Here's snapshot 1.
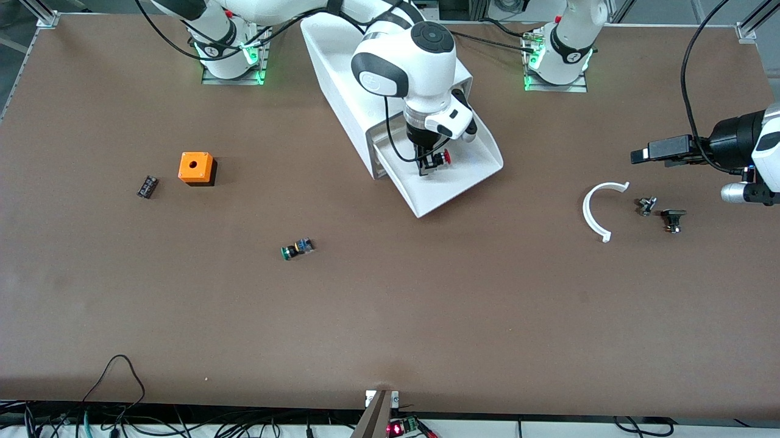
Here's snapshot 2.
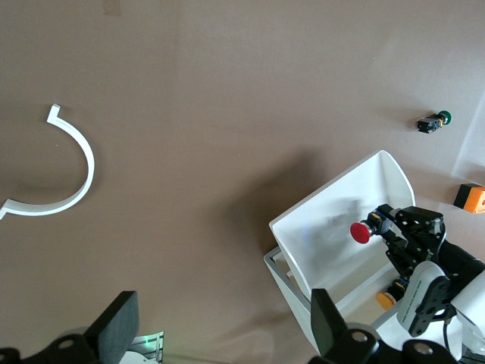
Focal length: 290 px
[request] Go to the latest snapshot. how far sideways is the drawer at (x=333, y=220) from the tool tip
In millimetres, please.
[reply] Right: 173 mm
